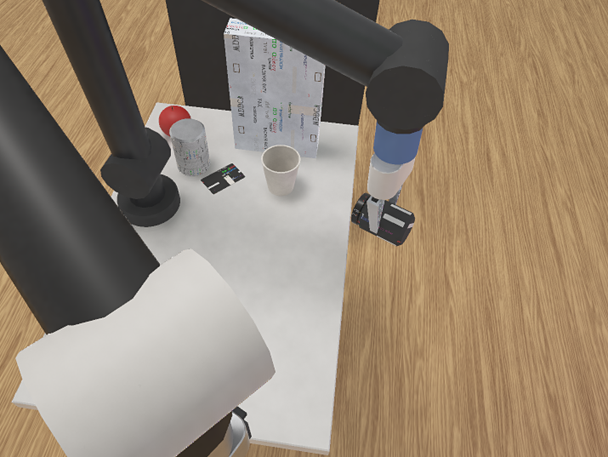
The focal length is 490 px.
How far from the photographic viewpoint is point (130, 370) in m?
0.229

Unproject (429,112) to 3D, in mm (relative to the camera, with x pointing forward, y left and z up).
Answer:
(606, -156, 144)

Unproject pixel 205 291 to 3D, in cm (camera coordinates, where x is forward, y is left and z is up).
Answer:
(25.3, 5.1, -3.2)

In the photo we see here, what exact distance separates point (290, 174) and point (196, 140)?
8.17 inches

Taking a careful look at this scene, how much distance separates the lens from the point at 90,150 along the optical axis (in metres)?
2.282

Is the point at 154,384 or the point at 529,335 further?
the point at 529,335

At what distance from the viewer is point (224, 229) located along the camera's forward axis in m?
1.007

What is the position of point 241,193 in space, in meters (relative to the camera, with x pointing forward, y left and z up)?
(1.066, 0.138, 0.076)

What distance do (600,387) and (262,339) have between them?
185.9 centimetres

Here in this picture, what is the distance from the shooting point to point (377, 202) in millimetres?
773

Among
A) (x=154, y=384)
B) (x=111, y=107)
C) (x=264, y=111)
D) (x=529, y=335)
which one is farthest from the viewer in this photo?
(x=529, y=335)

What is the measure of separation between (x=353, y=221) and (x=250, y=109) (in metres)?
0.351

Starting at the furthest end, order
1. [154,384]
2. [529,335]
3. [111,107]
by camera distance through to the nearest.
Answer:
[529,335] > [111,107] > [154,384]

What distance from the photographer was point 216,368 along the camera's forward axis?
0.245m

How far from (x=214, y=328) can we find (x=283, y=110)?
0.843 m

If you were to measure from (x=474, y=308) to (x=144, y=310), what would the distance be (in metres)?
1.803

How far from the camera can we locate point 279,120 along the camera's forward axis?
105.8 cm

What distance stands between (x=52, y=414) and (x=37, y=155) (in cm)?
14.3

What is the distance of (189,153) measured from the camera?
1.028 metres

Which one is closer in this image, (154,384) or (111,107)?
(154,384)

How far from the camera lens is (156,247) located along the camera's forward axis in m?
0.975

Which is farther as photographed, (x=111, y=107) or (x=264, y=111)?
(x=264, y=111)

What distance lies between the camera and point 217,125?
1191 mm
